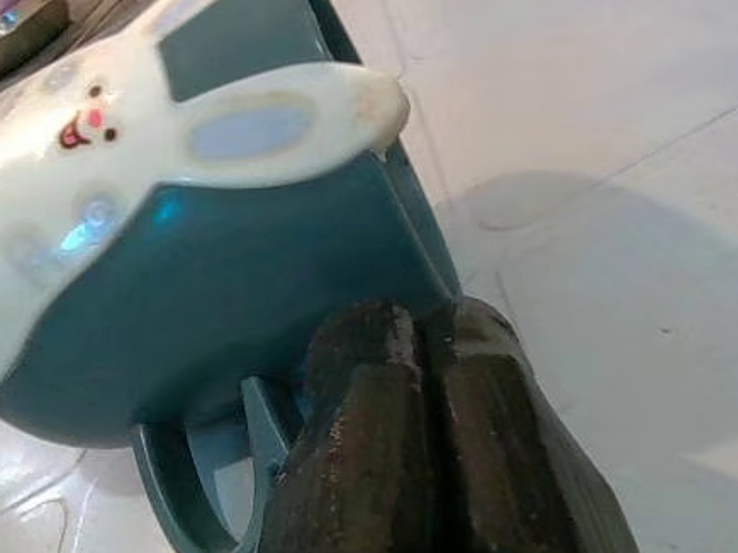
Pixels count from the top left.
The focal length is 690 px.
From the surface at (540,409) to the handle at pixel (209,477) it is 89 millimetres.
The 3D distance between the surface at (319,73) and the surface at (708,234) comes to 80 millimetres.
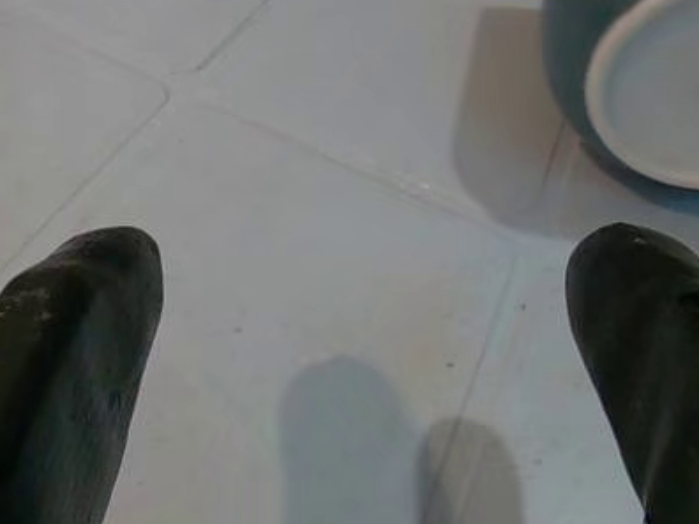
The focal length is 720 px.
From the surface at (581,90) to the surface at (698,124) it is 23 millimetres.
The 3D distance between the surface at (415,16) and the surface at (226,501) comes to 157 millimetres.
